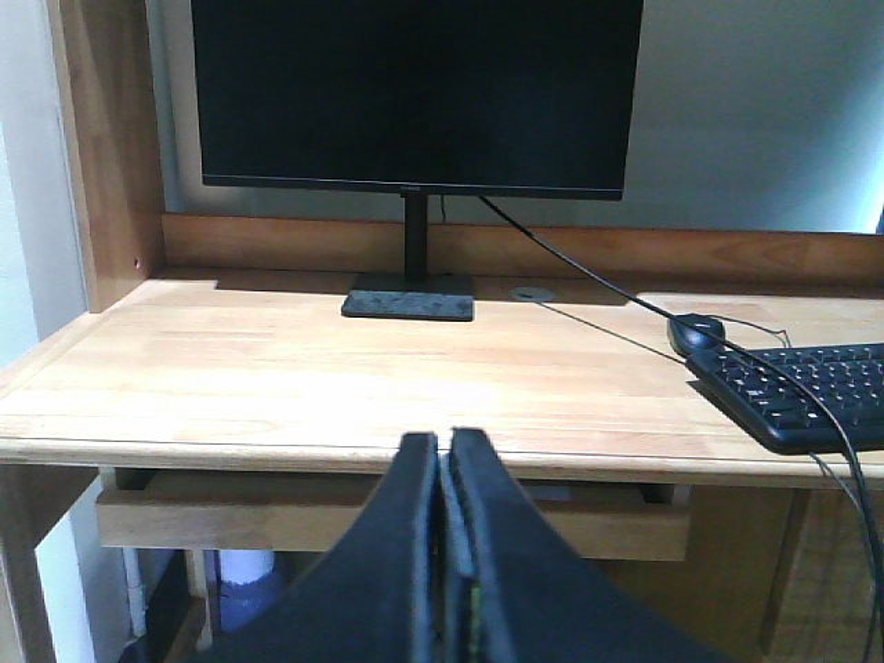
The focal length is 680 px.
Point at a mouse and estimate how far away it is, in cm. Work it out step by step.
Position in the image: (694, 333)
Edge pixels: (669, 340), (720, 323)
Apparent span = sqrt((720 - 669)^2 + (340 - 323)^2) = 54 px
True span ≈ 5.9 cm
Distance from the camera = focal length * true span / apparent span = 680 * 5.9 / 54 = 74.3 cm
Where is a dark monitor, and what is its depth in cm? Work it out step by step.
Position in the image: (415, 89)
Edge pixels: (200, 160), (626, 160)
Apparent span = 626 - 200 = 426 px
True span ≈ 53.0 cm
Distance from the camera = focal length * true span / apparent span = 680 * 53.0 / 426 = 84.6 cm
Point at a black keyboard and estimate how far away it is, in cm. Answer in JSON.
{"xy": [801, 399], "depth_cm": 62.3}
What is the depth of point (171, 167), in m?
1.044
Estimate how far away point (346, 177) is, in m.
0.867
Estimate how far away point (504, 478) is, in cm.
9.9
